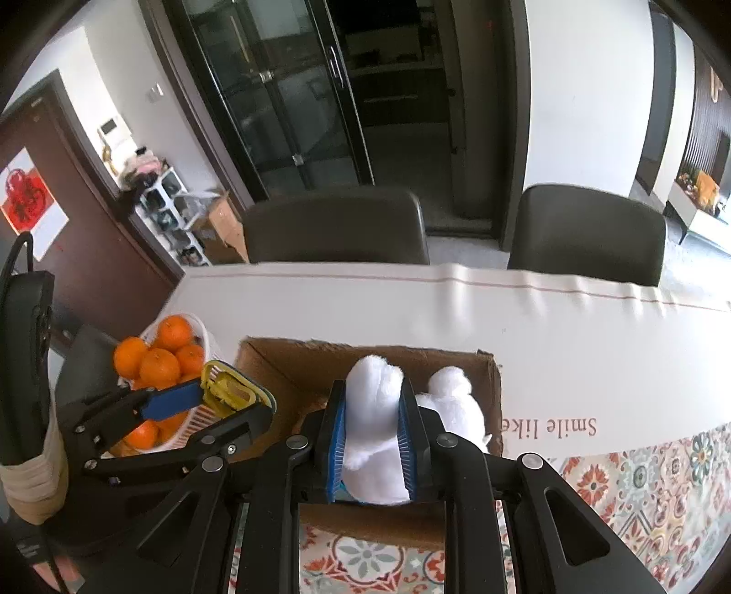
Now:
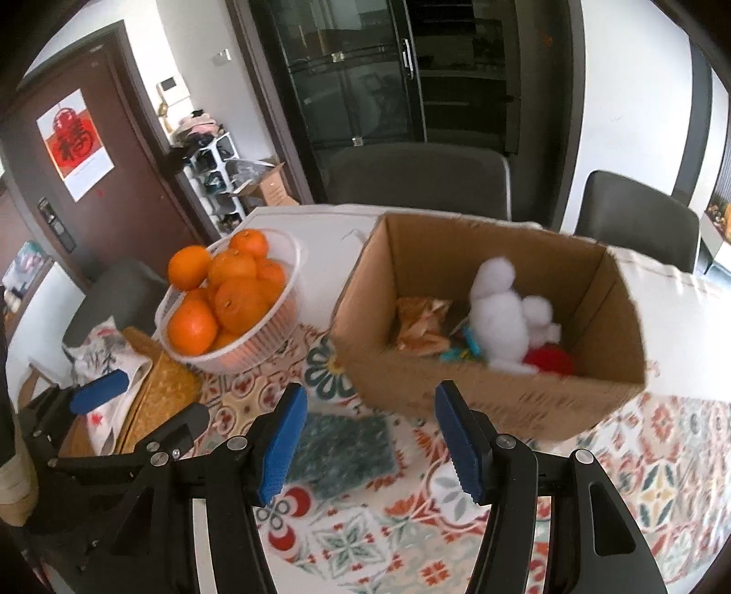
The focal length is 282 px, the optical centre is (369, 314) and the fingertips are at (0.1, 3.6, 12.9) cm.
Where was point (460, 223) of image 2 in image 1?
[312, 347]
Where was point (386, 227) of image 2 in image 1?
[253, 348]
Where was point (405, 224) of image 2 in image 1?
[267, 347]
